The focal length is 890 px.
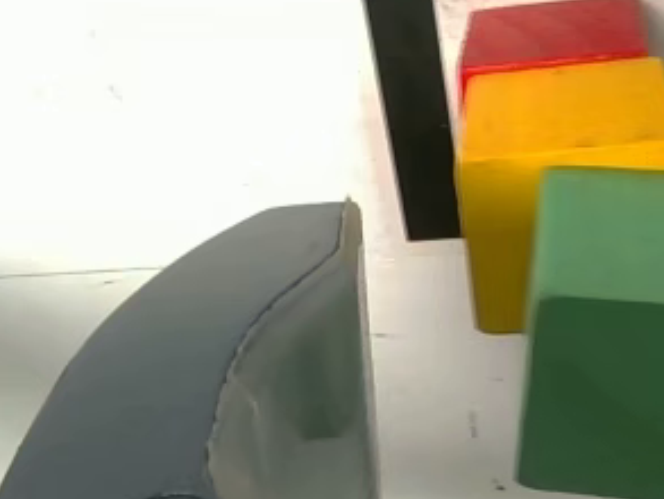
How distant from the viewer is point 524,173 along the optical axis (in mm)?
161

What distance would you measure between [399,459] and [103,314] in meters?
0.117

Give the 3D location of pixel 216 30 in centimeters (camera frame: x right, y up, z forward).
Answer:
(-3.1, 5.9, 24.2)

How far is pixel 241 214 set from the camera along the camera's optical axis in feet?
0.895

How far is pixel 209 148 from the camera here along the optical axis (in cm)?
26.3

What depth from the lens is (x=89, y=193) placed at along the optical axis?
0.281 meters

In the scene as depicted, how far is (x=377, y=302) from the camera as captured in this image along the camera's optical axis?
0.282m

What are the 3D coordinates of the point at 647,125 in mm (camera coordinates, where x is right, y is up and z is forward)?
(56, 22, 158)

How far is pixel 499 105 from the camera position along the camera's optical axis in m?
0.178

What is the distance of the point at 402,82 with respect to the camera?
9.44 inches

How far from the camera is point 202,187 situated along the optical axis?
0.888ft

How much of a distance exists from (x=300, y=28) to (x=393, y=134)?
3.8 centimetres

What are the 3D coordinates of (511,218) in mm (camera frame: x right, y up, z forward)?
(34, 6, 166)

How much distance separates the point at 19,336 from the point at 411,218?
0.155 meters

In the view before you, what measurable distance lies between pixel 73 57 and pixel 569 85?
14.5cm

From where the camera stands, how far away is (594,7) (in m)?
0.211
